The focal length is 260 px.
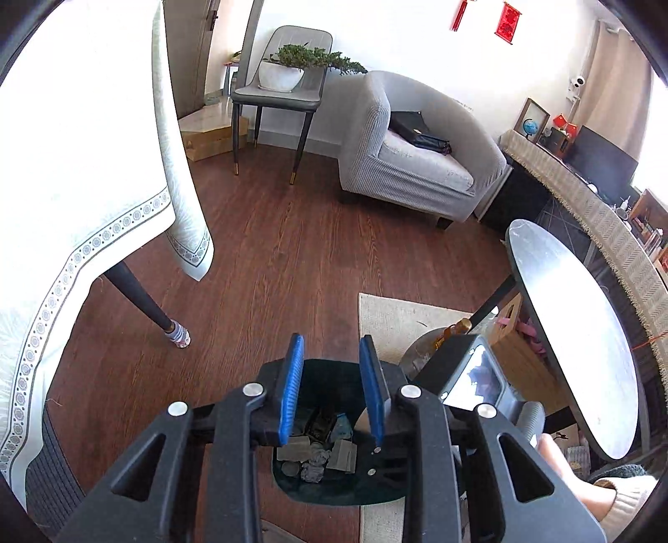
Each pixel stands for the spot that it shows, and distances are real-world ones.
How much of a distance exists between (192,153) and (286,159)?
56.7 cm

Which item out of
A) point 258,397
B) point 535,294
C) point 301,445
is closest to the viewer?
point 258,397

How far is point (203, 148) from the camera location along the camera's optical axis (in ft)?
3.914

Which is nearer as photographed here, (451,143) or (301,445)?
(301,445)

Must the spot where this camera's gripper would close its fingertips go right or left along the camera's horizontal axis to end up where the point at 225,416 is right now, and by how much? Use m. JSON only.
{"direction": "left", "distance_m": 0.032}

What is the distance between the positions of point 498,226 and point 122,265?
200.2 cm

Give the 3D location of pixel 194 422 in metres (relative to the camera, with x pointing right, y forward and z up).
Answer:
(-0.045, 0.066, -0.048)

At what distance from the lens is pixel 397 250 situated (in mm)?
1077

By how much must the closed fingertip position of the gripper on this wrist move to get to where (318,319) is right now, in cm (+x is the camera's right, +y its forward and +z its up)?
(-4.0, 63.1, -9.2)

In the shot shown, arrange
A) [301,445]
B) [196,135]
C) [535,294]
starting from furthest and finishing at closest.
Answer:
[196,135]
[301,445]
[535,294]

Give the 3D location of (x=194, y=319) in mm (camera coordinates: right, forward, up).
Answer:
(-390, 651, -122)

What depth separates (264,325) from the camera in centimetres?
70.4

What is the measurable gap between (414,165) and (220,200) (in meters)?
0.847

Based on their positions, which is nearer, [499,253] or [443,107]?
[443,107]

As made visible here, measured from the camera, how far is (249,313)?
0.716 metres

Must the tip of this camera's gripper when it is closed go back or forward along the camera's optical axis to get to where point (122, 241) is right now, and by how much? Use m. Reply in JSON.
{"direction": "forward", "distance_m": 0.078}

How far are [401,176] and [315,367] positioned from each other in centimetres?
89.2

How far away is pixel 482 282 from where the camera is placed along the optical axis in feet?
3.611

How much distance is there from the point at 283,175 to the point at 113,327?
1074 millimetres

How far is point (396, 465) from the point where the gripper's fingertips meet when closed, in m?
0.140

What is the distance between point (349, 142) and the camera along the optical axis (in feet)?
3.371

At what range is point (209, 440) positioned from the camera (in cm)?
6.6

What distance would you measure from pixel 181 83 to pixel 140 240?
7.480ft

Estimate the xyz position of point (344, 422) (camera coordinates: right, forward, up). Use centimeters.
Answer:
(3.0, 55.5, -35.4)

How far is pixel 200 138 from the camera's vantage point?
1.250 metres

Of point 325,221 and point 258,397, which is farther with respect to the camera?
point 325,221

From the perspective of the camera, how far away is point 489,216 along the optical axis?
1.505m
